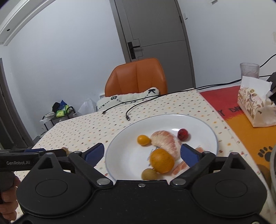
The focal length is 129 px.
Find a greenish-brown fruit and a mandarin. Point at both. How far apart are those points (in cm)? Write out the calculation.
Greenish-brown fruit: at (149, 173), depth ≈ 18.0 cm
Mandarin: at (161, 160), depth ≈ 18.7 cm
Offset across the image ≈ 2.7 cm
Depth offset = 18.7 − 18.0 = 0.7 cm
Straight-line distance = √(offset across the image² + depth offset²) = √(2.7² + 0.7²) = 2.8 cm
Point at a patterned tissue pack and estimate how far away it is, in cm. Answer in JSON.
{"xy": [250, 105], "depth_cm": 24.3}
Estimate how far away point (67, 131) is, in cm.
46.7
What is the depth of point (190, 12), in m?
1.063
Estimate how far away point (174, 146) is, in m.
0.234
